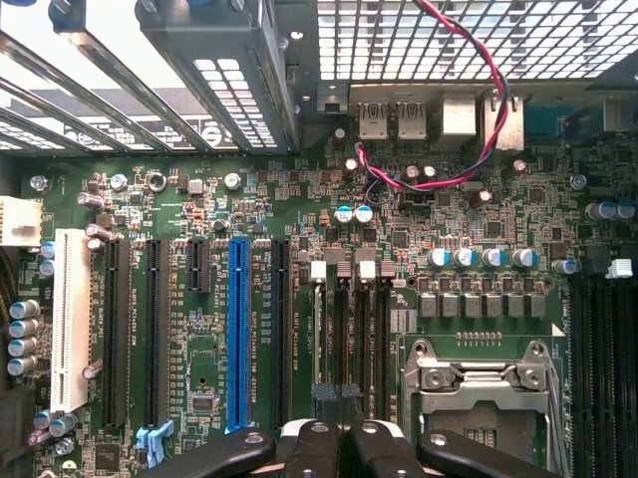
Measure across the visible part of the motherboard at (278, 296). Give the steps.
Real size: about 27.7 cm
Endpoints: (20, 298), (574, 294)
Size in the image = sqrt((574 - 20)^2 + (298 - 294)^2) = 554 px
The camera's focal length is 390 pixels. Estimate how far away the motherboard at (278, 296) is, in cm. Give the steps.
Depth = focal length * real size / size in the image = 390 * 27.7 / 554 = 19.5 cm
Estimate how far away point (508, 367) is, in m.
0.187
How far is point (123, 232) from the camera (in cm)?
19.8
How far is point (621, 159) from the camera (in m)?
0.193
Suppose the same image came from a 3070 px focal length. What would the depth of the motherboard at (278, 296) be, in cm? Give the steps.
Depth = focal length * real size / size in the image = 3070 * 27.7 / 554 = 153.5 cm
